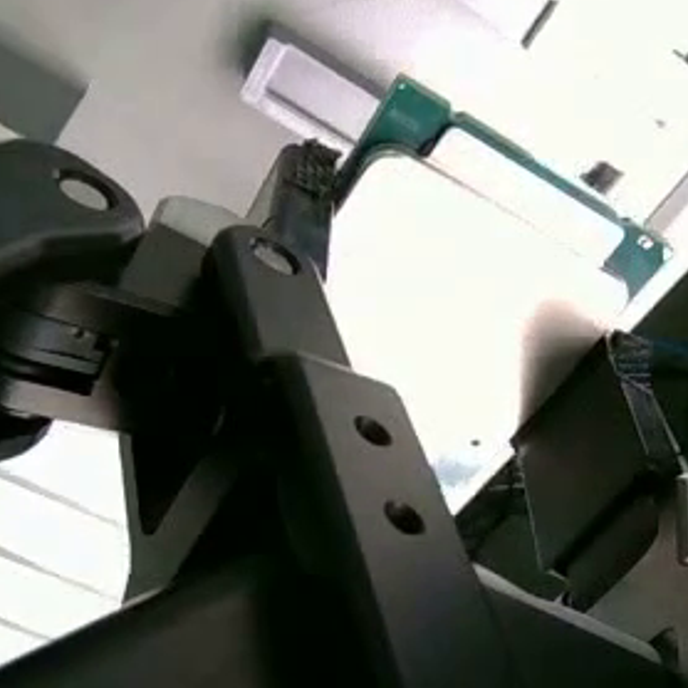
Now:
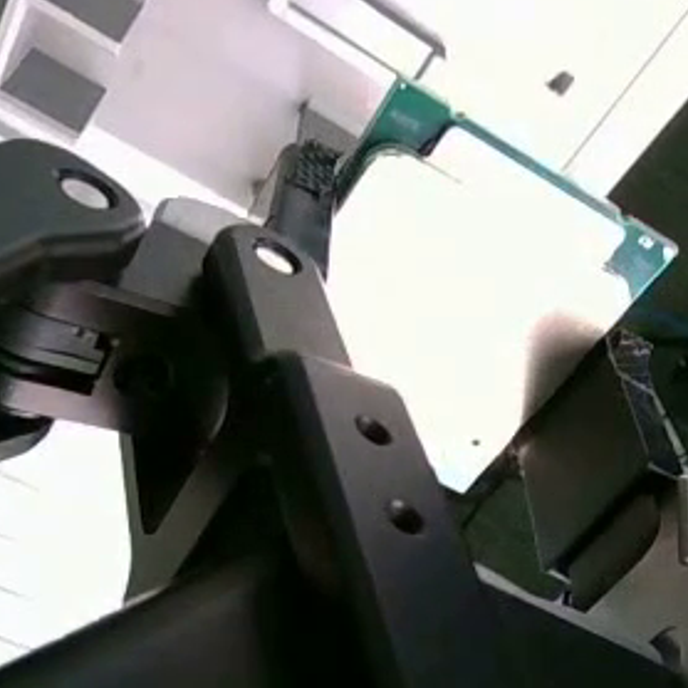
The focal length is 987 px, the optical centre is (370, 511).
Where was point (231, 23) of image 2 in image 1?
[196, 110]
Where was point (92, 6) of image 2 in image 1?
[21, 93]
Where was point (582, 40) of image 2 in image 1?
[629, 128]
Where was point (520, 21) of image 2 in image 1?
[554, 106]
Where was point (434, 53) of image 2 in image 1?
hidden
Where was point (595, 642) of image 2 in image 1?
on the gripper
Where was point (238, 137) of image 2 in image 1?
hidden
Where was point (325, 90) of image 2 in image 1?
hidden
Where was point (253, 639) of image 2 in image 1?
on the gripper
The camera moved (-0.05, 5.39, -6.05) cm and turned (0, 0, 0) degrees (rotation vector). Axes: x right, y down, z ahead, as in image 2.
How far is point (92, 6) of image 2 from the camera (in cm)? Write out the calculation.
Match in image 1: (21, 93)
Lens distortion: too large to triangulate
Depth by eye ≈ 29.6 cm
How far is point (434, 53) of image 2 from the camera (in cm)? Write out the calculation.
Match in image 1: hidden, so can't triangulate
Depth by eye ≈ 31.4 cm
